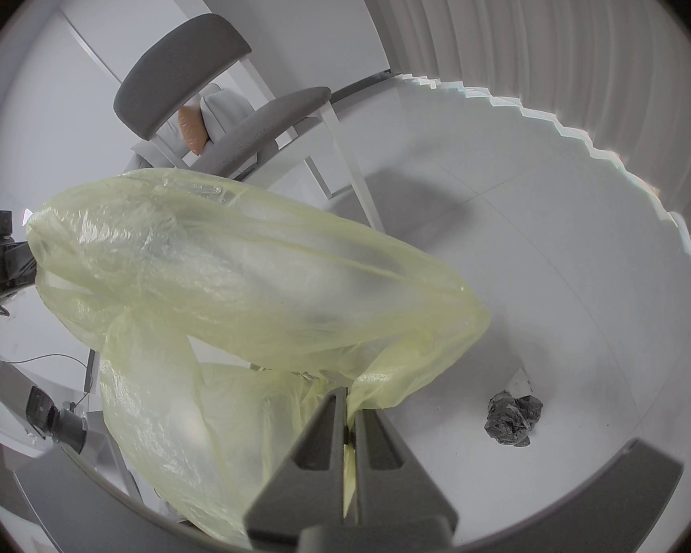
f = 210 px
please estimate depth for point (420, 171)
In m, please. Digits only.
0.725
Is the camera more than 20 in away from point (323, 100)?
No
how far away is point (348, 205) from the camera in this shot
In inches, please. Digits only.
31.0
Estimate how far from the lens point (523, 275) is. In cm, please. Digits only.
42.1
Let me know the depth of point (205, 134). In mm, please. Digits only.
949
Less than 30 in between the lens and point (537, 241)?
Yes
